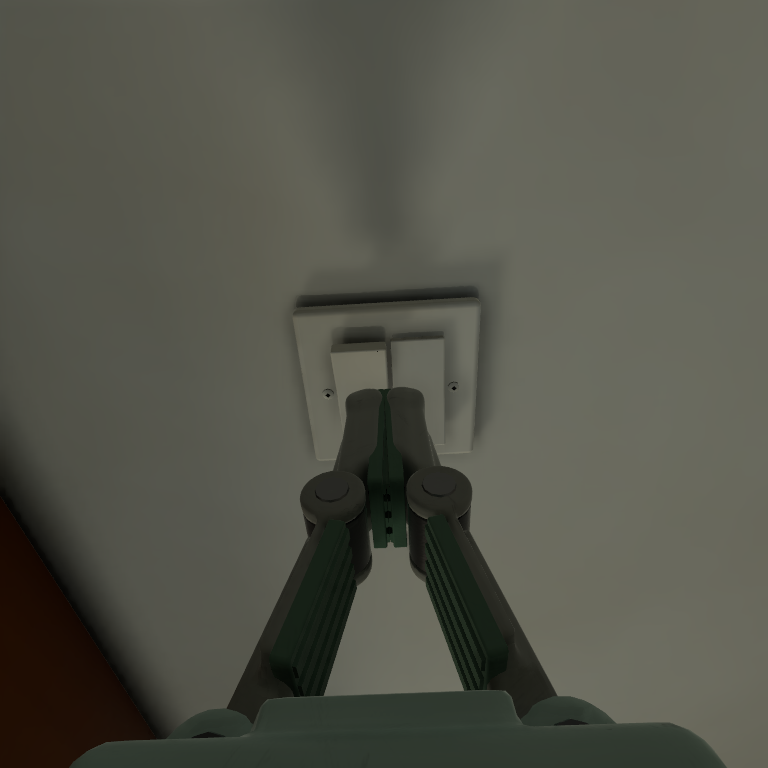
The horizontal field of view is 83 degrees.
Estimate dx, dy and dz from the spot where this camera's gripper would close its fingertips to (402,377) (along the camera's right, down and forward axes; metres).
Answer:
(0.008, -0.022, 0.071)

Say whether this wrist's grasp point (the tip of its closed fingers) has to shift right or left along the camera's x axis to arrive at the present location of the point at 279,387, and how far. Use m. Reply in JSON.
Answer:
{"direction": "left", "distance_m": 0.055}

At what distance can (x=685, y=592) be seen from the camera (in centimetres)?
30.9

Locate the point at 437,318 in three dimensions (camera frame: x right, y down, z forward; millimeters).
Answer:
(24, -30, 197)

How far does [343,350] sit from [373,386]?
0.96 inches

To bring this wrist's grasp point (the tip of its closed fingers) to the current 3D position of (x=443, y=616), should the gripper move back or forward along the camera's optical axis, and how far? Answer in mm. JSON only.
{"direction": "back", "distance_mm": 46}

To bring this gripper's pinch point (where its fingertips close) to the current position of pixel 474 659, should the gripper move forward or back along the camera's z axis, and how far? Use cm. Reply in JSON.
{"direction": "back", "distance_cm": 6.2}

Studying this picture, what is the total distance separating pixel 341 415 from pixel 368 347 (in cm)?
4.1

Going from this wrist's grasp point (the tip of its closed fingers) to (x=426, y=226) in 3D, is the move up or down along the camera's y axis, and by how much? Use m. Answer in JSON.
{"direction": "up", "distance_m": 0.086}

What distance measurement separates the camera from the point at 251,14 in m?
0.15

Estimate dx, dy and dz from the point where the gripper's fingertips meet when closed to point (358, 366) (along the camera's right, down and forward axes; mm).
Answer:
(-13, -26, 63)

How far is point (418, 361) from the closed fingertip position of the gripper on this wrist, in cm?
7.5

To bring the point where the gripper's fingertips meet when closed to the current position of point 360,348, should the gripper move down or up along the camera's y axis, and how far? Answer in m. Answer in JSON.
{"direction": "up", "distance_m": 0.034}

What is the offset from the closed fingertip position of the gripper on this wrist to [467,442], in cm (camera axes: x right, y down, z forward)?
(4.3, 1.3, 9.6)

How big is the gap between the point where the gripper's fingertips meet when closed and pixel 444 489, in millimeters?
41

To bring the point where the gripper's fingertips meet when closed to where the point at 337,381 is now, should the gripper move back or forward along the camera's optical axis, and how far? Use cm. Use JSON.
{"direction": "forward", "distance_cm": 6.8}

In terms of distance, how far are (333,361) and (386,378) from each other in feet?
0.09

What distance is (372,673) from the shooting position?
35.3 centimetres

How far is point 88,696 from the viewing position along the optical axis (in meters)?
0.31

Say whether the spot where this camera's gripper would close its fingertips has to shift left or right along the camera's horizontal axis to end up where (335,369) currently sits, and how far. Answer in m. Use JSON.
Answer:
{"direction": "left", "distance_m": 0.023}
